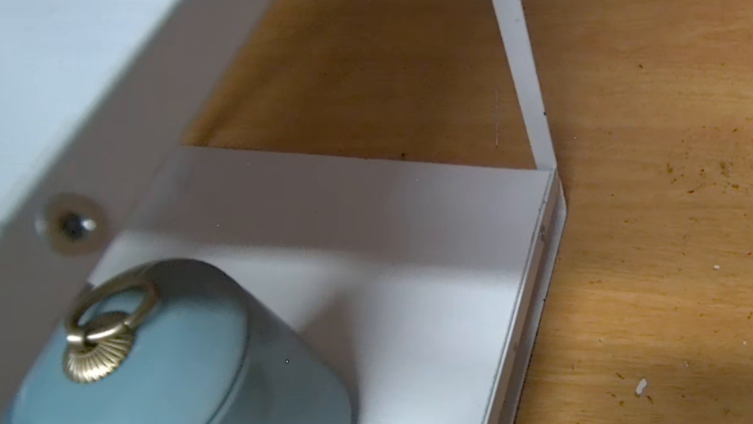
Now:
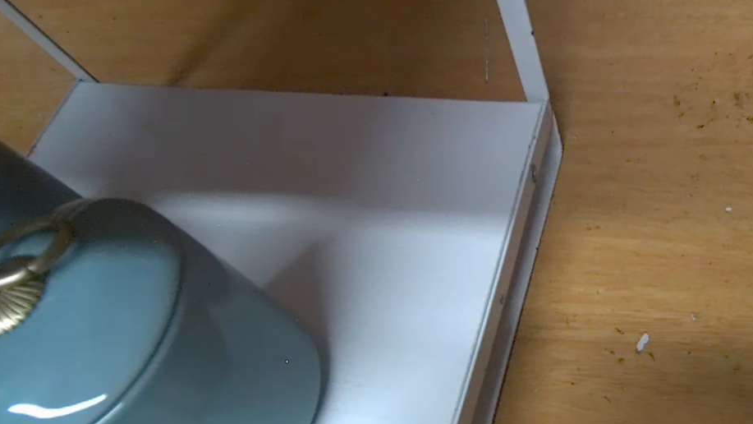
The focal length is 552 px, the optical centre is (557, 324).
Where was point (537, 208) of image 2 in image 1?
[545, 263]
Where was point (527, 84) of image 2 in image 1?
[537, 151]
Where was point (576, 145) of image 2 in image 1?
[579, 206]
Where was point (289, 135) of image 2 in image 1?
[318, 195]
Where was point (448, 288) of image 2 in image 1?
[467, 337]
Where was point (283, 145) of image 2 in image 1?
[313, 203]
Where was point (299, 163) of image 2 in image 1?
[328, 221]
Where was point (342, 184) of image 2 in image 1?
[369, 240]
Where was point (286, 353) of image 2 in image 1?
[324, 396]
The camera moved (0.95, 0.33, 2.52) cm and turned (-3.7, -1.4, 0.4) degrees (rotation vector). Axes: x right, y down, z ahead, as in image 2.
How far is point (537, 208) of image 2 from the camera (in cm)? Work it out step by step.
Match in image 1: (545, 263)
Lens distortion: small, but non-square pixels can throw off triangulation
Depth by eye ≈ 26.1 cm
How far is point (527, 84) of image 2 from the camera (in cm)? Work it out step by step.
Match in image 1: (537, 151)
Lens distortion: small, but non-square pixels can throw off triangulation
Depth by eye ≈ 24.8 cm
